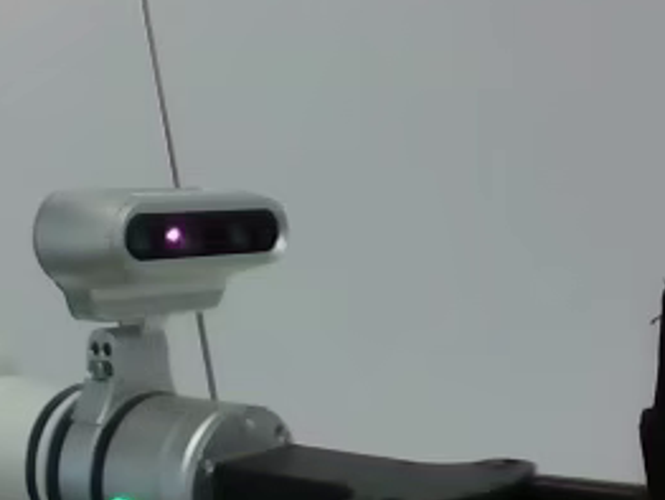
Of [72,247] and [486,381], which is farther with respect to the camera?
[486,381]

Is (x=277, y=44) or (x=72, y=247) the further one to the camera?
(x=277, y=44)

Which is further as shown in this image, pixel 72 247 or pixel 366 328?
pixel 366 328

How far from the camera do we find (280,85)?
89.0 centimetres

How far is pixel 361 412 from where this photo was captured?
92.0cm

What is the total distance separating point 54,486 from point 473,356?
40.0cm

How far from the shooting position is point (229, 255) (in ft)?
1.920

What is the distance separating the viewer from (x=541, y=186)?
0.944 m

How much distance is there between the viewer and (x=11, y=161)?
852mm

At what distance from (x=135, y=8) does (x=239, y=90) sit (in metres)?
0.074

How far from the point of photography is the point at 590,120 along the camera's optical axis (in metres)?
0.949

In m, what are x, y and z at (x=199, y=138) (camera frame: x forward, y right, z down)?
(0.879, -0.076, -0.064)

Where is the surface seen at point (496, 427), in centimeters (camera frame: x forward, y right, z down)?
(94.7, 10.1, 11.0)

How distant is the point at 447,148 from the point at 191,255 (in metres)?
0.375

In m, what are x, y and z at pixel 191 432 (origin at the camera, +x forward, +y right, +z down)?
(0.566, -0.052, 0.068)

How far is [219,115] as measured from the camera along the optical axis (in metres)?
0.881

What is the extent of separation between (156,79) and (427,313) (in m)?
0.215

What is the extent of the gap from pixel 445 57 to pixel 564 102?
3.23 inches

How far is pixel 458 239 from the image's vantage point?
93.1 cm

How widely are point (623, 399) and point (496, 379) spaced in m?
0.087

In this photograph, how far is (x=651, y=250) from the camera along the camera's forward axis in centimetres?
96.9
